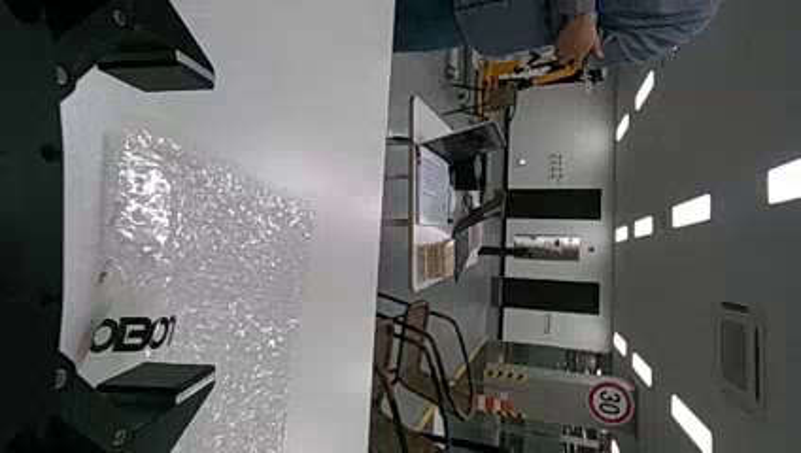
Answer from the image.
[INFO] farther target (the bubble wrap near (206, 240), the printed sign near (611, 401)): printed sign
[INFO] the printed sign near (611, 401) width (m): 0.43
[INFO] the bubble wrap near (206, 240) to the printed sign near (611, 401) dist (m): 4.88
